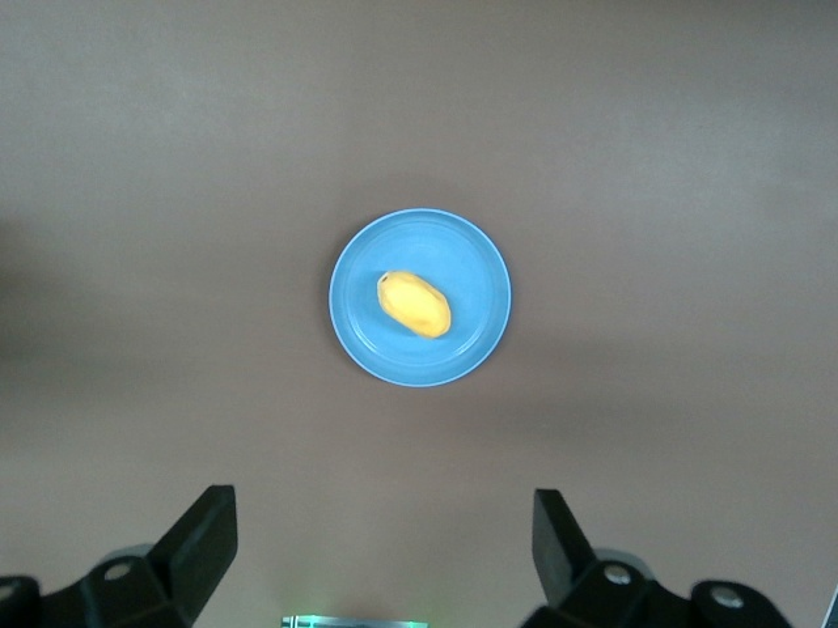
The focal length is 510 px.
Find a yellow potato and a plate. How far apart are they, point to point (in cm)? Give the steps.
Yellow potato: at (409, 297), depth ≈ 51.5 cm
Plate: at (428, 242), depth ≈ 55.7 cm
Gap across the image ≈ 6.5 cm
Depth gap = 55.7 - 51.5 = 4.2 cm
Total distance = √(gap across the image² + depth gap²) = √(6.5² + 4.2²) = 7.7 cm
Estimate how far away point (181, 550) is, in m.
0.116
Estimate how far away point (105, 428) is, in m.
0.587
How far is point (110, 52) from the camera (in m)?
0.505
